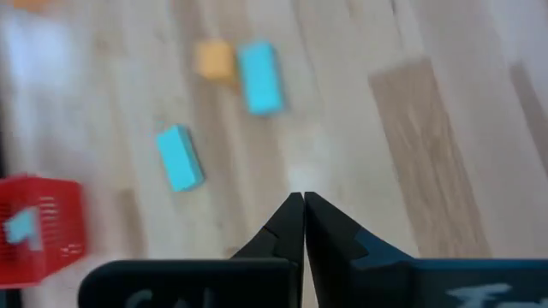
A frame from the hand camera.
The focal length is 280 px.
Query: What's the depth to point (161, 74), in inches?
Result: It's 11.7 in away.
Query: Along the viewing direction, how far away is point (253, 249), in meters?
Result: Close to 0.063 m.
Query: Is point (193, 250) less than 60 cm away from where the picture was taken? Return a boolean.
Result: true
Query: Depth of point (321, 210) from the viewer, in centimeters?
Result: 8.6 cm from the camera.
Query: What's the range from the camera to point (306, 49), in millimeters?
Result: It's 242 mm away.
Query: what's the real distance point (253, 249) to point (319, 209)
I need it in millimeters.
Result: It's about 32 mm.
